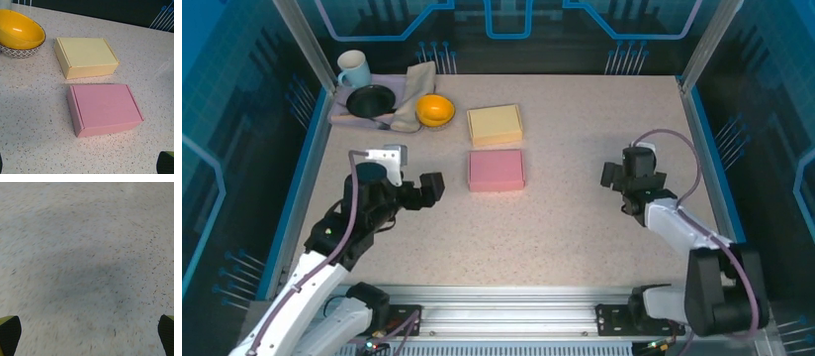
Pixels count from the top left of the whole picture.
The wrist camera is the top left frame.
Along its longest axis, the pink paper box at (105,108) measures 158 mm.
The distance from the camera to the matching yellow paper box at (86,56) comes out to 412 mm.
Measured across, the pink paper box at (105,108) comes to 113 mm.
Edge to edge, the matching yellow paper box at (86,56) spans 158 mm.
